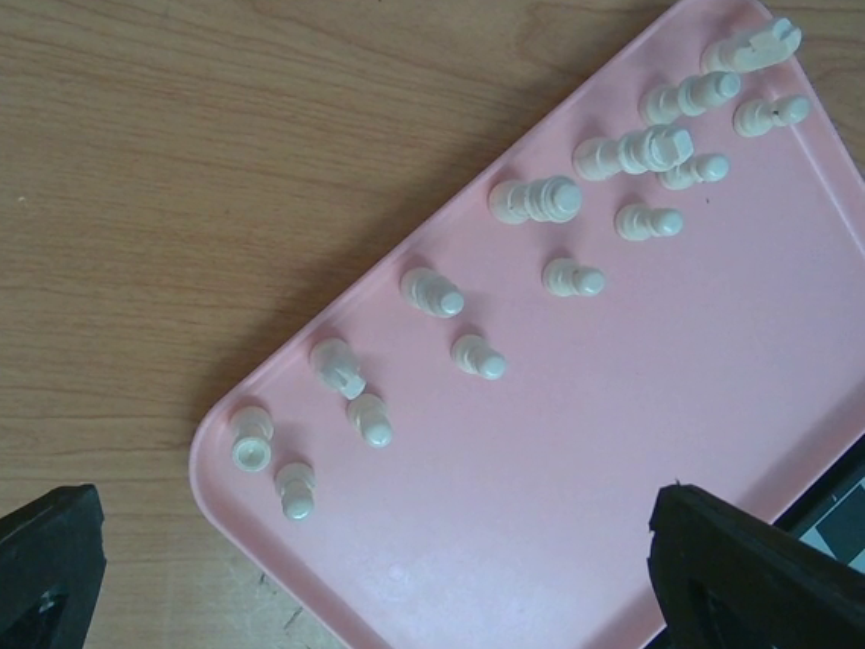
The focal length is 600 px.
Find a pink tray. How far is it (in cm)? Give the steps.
Position in the image: (481, 541)
Edges: (321, 620), (849, 159)
Size in pixels = sqrt((849 - 321)^2 + (620 - 159)^2) = 701 px
True size ≈ 30.7 cm
Distance from the camera = focal length * true size / size in pixels = 600 * 30.7 / 701 = 26.3 cm
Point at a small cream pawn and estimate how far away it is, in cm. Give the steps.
Position in the image: (637, 221)
Edges: (614, 222), (683, 222)
Size in pixels = 683 - 614 = 69 px
True size ≈ 2.8 cm
Distance from the camera = focal length * true size / size in pixels = 600 * 2.8 / 69 = 24.3 cm
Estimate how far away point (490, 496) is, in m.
0.26
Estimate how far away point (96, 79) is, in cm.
20.9
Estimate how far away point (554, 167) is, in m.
0.25
